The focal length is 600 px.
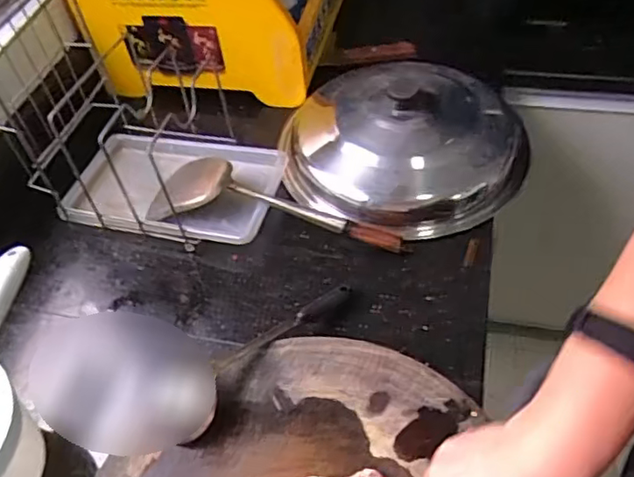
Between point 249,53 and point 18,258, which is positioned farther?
point 249,53

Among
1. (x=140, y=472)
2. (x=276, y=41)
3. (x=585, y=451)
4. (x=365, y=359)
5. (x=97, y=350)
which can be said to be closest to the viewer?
(x=585, y=451)

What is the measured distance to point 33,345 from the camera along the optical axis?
0.662 metres

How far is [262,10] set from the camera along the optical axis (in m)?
0.774

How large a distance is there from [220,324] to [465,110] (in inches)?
17.64

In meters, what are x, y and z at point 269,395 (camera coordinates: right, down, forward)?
(-0.043, 0.143, 0.544)

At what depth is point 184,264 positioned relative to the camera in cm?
70.9

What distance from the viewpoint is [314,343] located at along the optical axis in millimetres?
576

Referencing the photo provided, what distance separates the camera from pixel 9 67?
2.182 ft

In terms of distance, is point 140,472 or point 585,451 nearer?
point 585,451

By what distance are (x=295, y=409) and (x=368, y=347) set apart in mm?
91

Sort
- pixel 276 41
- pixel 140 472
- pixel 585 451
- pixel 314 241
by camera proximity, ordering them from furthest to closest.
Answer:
pixel 276 41, pixel 314 241, pixel 140 472, pixel 585 451

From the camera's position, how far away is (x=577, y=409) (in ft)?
1.166

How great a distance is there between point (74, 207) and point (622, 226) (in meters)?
1.219

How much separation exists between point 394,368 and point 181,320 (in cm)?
24.8

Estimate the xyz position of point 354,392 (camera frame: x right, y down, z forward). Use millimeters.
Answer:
(34, 139, 540)

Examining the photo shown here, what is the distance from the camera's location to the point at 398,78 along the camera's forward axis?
794mm

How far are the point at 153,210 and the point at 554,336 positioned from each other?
1.138 metres

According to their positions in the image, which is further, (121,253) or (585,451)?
(121,253)

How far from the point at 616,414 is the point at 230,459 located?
311 millimetres

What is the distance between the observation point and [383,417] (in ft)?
1.713

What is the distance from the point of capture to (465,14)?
116.8cm

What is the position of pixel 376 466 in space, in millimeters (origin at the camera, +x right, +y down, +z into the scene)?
(50, 190, 497)
